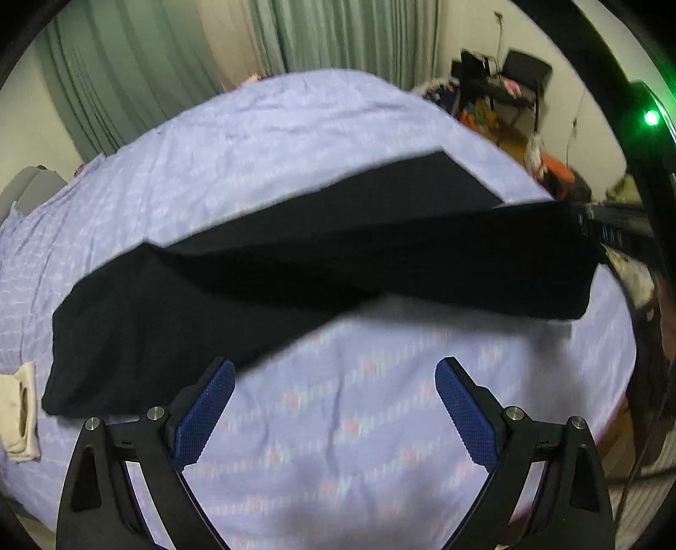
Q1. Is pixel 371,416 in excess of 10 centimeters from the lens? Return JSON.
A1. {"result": true}

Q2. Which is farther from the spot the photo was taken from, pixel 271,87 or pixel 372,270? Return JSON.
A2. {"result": "pixel 271,87"}

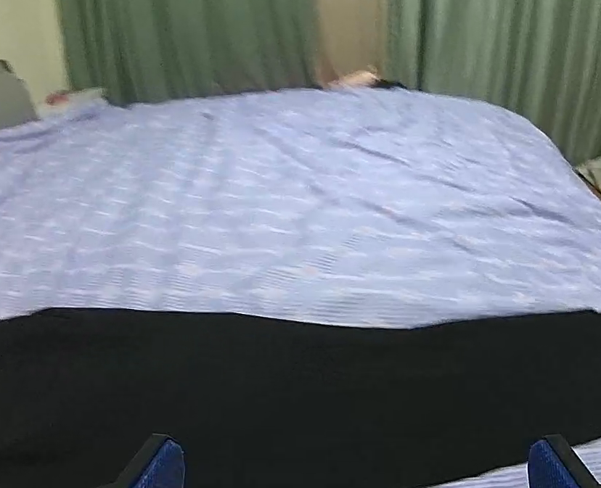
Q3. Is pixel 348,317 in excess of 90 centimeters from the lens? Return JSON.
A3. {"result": false}

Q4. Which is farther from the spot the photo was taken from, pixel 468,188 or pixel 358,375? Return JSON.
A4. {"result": "pixel 468,188"}

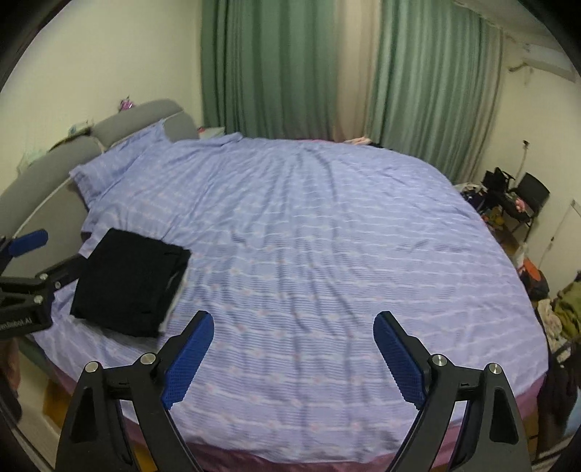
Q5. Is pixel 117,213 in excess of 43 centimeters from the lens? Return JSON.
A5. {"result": true}

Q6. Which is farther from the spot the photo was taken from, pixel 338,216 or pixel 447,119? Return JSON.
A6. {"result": "pixel 447,119"}

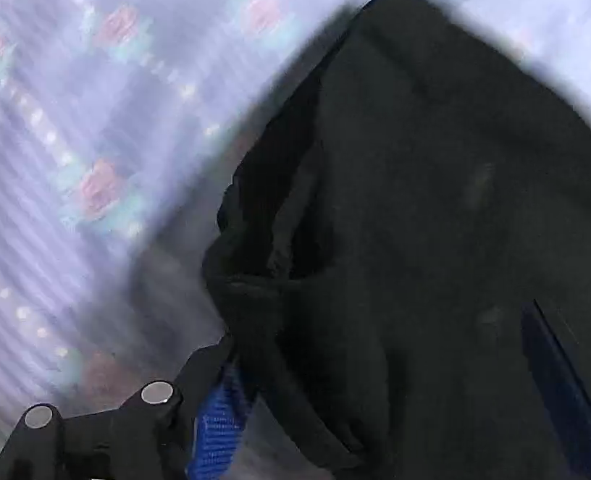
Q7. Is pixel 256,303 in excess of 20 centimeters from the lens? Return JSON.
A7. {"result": false}

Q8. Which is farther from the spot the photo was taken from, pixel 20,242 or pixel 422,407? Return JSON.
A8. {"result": "pixel 422,407"}

